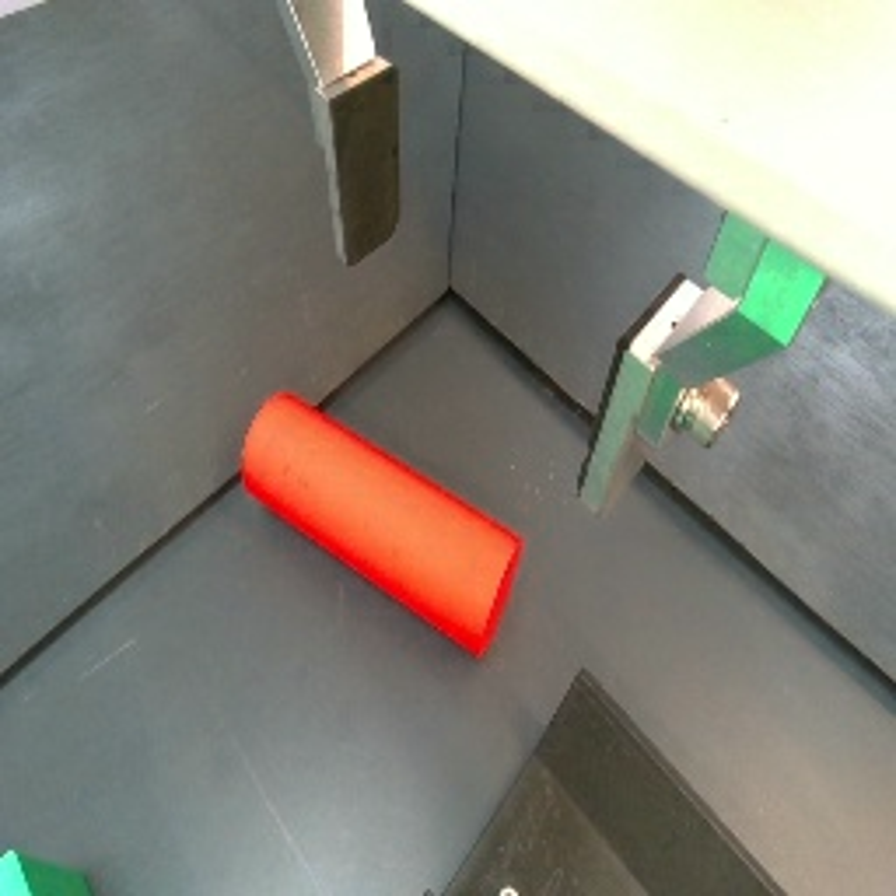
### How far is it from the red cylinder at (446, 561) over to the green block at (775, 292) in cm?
About 19 centimetres

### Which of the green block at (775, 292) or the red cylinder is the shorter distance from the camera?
The green block

